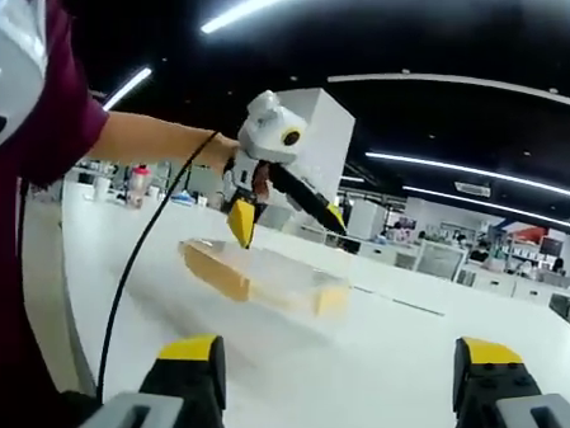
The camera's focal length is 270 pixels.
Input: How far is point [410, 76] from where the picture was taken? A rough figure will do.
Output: About 97 in
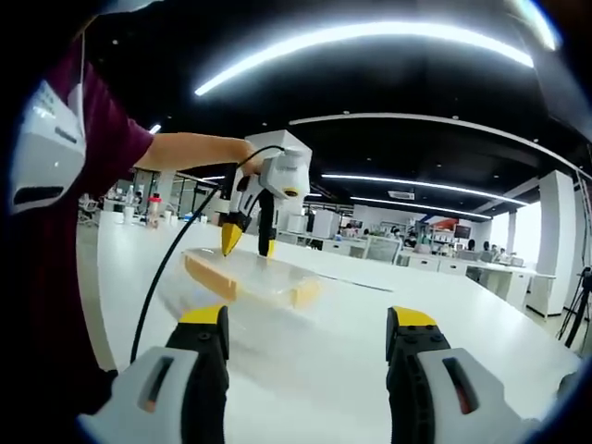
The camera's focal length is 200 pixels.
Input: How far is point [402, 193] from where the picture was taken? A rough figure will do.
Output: About 194 in
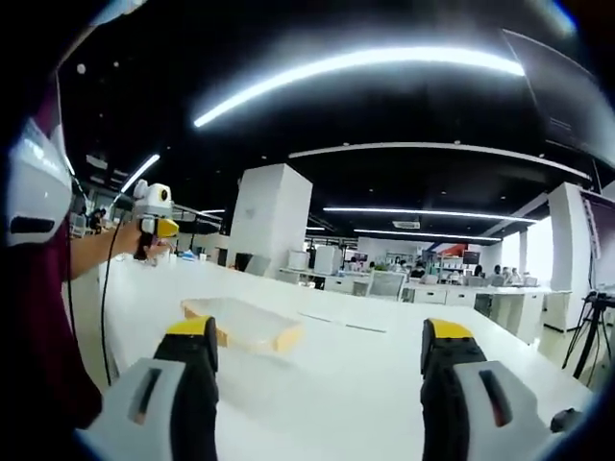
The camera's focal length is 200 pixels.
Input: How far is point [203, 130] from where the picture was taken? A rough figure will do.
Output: About 108 in
